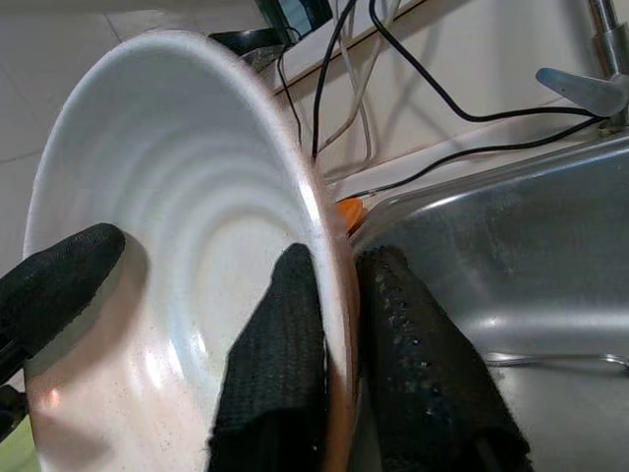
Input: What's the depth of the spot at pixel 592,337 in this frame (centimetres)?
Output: 38.6 centimetres.
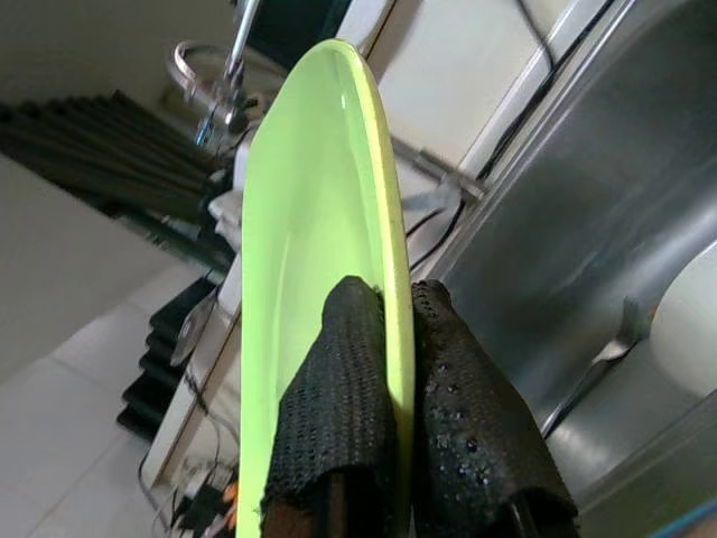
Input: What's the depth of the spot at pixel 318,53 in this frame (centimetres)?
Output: 13.5 centimetres.
